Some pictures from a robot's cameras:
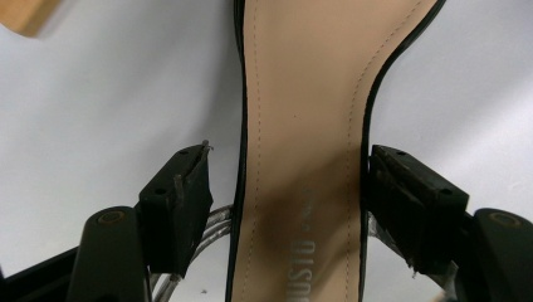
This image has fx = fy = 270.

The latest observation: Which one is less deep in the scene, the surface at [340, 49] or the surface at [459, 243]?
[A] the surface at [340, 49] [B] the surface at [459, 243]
[B] the surface at [459, 243]
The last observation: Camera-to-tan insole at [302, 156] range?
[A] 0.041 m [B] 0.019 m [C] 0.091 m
[C] 0.091 m
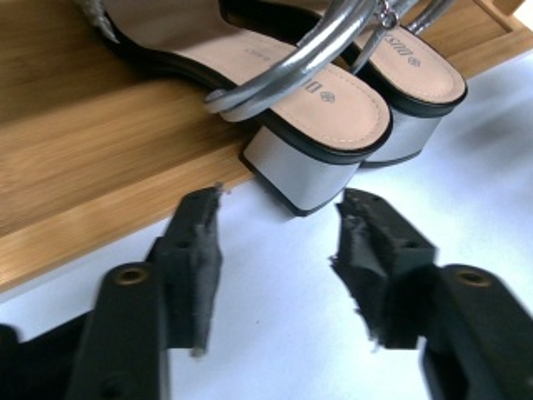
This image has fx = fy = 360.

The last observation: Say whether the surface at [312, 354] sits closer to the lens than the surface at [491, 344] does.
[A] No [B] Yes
[A] No
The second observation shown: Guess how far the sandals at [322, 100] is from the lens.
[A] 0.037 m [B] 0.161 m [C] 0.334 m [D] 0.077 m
[B] 0.161 m
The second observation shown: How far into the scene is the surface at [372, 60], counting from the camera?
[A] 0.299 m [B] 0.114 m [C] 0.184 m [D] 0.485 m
[C] 0.184 m
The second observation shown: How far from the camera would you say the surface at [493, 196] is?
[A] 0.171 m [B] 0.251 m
[B] 0.251 m
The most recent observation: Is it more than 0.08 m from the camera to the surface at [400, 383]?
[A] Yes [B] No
[A] Yes
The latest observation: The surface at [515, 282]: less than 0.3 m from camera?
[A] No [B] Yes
[B] Yes
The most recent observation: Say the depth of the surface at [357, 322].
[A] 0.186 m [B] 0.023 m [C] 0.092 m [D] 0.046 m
[A] 0.186 m
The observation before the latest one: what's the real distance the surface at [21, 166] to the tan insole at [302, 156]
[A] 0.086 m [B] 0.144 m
[B] 0.144 m
